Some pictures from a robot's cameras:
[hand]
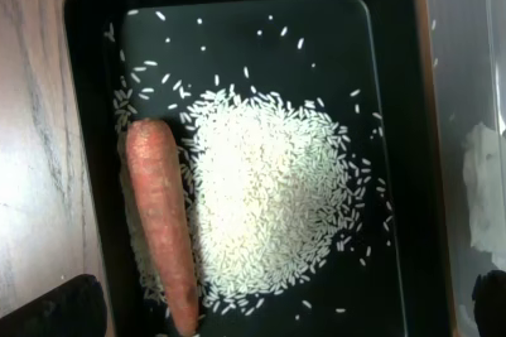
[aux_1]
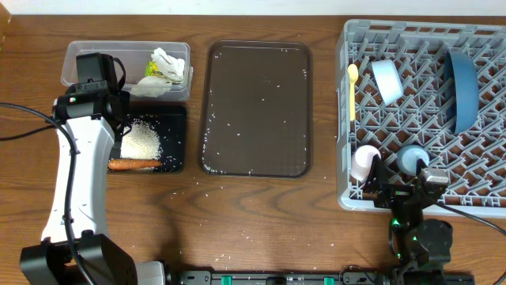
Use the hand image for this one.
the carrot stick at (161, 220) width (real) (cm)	2.3
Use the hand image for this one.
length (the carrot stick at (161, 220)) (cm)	12.6
